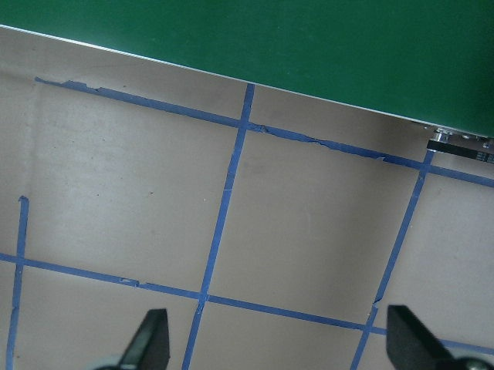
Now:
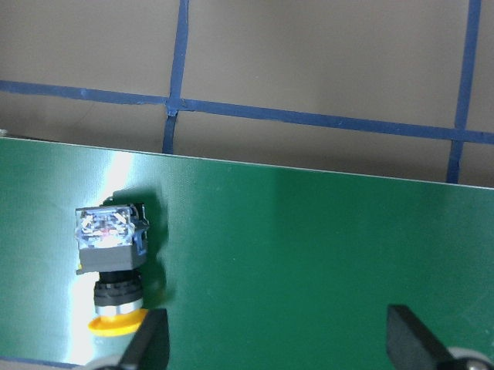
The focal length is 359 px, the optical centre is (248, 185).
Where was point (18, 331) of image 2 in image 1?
out of view
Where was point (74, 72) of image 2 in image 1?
out of view
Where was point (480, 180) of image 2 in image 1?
out of view
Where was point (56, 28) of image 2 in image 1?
out of view
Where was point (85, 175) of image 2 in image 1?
out of view
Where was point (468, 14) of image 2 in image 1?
out of view
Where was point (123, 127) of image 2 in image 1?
out of view
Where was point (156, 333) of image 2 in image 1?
on the gripper
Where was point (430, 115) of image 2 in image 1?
out of view
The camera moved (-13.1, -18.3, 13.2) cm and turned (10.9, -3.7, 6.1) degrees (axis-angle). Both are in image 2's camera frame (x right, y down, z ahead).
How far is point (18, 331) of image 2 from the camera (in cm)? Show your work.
Match in image 1: out of view, so can't triangulate
Depth: about 24.8 cm
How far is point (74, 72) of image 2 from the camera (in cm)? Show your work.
Match in image 1: out of view, so can't triangulate
Depth: about 30.8 cm
